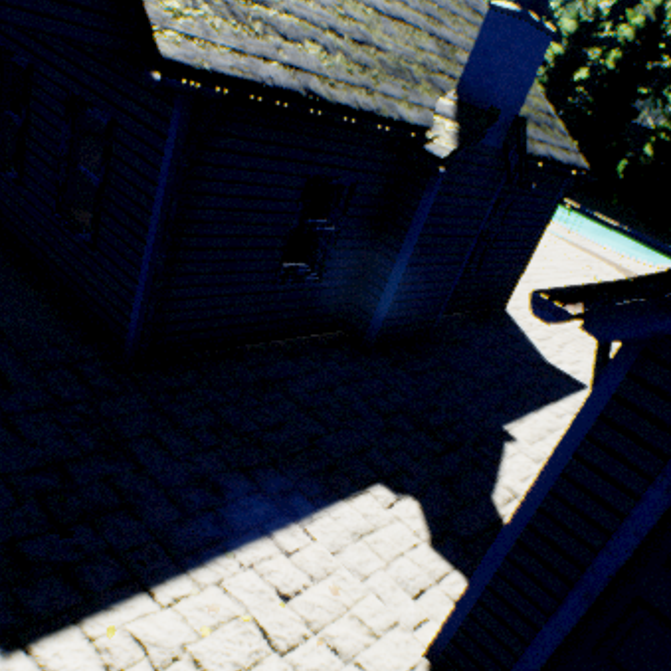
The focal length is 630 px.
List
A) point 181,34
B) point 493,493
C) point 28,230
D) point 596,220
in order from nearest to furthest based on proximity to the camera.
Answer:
point 181,34, point 493,493, point 28,230, point 596,220

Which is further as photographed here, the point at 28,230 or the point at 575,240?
the point at 575,240

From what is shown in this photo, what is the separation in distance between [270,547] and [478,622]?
2.01 metres

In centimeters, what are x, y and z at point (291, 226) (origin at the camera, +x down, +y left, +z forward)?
(-140, 58, 862)

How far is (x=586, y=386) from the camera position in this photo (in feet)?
41.2

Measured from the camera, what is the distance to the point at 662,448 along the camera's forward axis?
392 centimetres

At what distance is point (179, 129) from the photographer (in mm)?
6654

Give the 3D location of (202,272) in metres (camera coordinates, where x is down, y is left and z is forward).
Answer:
(-0.74, 1.64, 7.90)

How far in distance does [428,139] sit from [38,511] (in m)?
6.79

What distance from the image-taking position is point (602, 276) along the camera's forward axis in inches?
915

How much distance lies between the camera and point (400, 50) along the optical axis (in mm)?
9446

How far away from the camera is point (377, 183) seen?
948 cm

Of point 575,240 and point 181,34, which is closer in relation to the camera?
point 181,34

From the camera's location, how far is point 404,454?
8.06 meters

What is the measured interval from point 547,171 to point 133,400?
29.4ft

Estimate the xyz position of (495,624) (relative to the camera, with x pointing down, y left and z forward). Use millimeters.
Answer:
(2284, -1258, 4784)

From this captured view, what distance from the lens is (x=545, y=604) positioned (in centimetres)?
450

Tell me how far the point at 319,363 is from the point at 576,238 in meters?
22.7

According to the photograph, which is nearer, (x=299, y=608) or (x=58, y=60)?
(x=299, y=608)

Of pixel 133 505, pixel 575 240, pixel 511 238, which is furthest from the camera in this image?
pixel 575 240

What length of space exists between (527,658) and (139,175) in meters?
6.10

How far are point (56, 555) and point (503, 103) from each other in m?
8.41

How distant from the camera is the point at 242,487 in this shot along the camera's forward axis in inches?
253
